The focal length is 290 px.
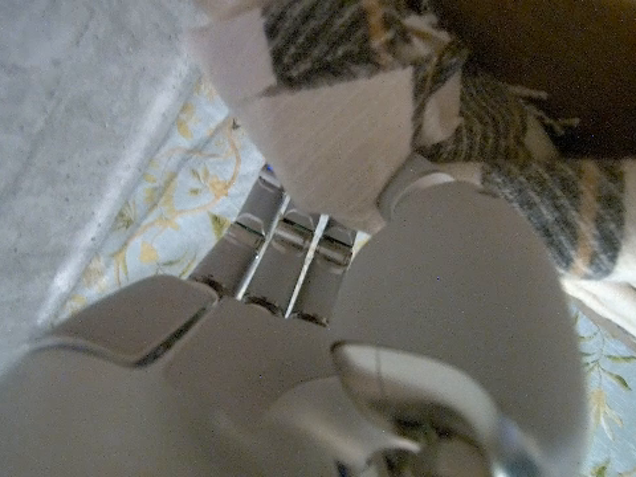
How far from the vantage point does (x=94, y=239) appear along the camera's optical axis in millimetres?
630

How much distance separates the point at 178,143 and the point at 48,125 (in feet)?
0.613

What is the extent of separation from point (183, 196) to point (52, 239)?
240 millimetres

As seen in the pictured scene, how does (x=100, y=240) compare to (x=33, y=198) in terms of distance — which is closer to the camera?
(x=33, y=198)

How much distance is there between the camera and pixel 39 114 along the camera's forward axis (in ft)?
1.413

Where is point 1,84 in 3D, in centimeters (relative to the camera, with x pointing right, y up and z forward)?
(-37.8, 17.0, 37.9)

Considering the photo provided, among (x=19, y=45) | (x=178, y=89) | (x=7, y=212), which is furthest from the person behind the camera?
(x=178, y=89)

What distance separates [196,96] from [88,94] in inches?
6.65

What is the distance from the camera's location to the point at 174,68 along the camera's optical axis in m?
0.575

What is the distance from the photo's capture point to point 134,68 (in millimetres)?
509

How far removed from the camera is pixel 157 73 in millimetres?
550

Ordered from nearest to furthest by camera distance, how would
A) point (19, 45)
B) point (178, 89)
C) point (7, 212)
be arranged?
point (19, 45), point (7, 212), point (178, 89)

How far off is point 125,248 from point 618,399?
97.2 cm

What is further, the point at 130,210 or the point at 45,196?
the point at 130,210

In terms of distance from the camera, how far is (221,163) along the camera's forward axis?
0.579 meters

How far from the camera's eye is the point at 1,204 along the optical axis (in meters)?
0.458

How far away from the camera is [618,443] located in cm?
50.1

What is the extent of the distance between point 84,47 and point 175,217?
0.887 ft

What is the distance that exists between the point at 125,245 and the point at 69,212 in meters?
0.102

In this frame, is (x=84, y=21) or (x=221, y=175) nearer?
(x=84, y=21)

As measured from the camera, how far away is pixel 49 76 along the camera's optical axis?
415 millimetres

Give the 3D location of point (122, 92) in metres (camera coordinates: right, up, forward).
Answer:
(-0.324, 0.224, 0.514)

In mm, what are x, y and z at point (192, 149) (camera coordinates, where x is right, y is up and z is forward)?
(-241, 159, 588)
